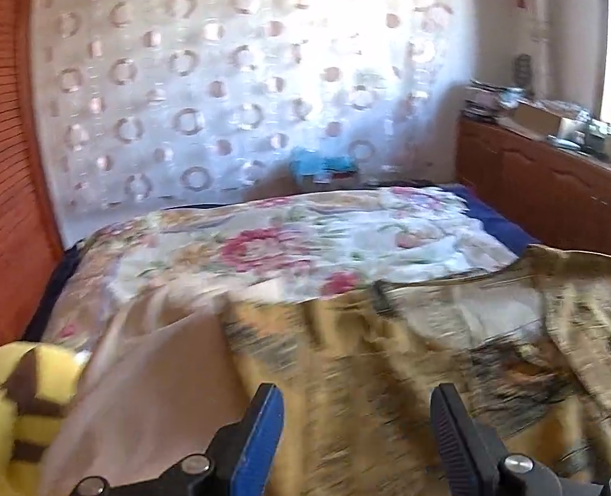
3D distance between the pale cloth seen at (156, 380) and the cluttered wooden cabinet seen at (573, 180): 171.4 cm
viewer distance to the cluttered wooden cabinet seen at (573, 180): 130.9 cm
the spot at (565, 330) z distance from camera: 28.3 cm
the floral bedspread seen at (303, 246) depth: 106.4 cm
